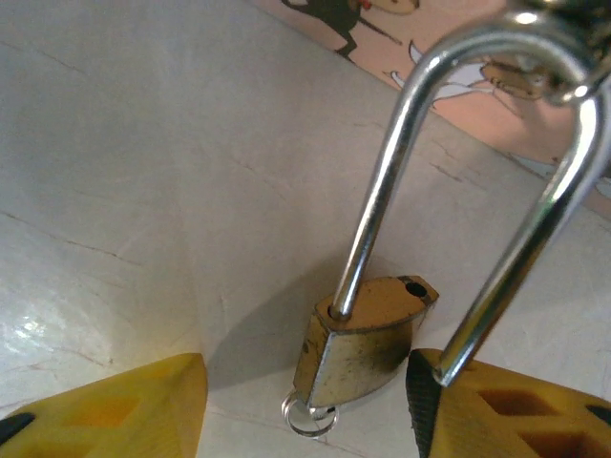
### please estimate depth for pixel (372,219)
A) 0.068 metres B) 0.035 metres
A

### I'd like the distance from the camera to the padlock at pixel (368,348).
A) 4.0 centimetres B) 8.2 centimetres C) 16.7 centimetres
B

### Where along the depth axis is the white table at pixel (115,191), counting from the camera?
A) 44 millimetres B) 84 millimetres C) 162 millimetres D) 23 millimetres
B

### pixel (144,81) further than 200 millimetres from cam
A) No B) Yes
A

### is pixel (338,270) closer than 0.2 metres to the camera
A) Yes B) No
A

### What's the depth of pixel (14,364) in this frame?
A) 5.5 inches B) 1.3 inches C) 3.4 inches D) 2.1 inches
C

